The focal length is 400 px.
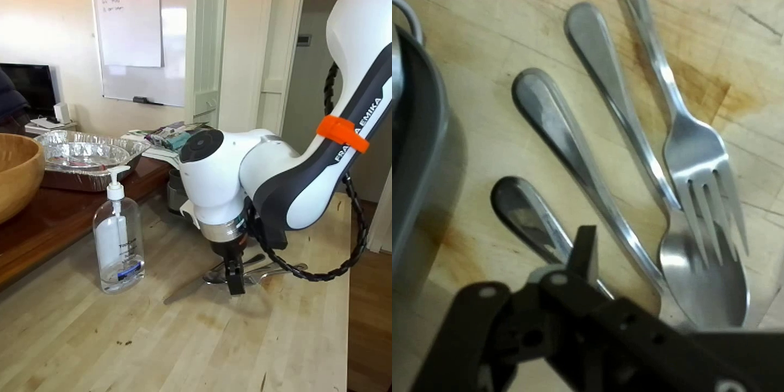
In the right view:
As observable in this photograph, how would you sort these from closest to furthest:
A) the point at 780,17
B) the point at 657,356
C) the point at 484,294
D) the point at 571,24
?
the point at 657,356 → the point at 484,294 → the point at 780,17 → the point at 571,24

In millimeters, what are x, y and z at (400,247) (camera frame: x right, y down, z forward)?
(-81, 22, 183)

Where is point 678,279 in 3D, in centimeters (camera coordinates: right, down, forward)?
(4.2, 3.8, 18.1)

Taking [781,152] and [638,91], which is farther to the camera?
[638,91]

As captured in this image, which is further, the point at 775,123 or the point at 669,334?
the point at 775,123

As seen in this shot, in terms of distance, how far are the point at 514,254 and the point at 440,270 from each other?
0.049 metres

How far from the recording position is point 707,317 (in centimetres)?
17.6

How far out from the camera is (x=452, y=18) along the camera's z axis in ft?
0.722

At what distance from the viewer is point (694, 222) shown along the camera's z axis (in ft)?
0.588

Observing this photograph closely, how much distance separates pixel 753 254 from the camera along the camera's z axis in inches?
6.83

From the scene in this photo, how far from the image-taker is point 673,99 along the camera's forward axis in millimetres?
180

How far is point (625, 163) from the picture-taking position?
19.2 cm

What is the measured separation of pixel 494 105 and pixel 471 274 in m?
0.093

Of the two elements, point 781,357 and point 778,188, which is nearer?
point 781,357

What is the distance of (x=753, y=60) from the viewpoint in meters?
0.168

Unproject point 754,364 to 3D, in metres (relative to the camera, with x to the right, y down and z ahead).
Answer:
(0.035, 0.036, 0.082)

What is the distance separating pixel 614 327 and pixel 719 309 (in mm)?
103

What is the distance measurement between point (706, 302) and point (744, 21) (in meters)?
0.125

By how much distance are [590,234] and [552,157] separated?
0.234 ft

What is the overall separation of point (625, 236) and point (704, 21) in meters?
0.105

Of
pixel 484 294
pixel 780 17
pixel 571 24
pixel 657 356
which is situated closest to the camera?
pixel 657 356

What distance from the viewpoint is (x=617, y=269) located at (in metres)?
0.197

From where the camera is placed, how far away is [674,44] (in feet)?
0.589
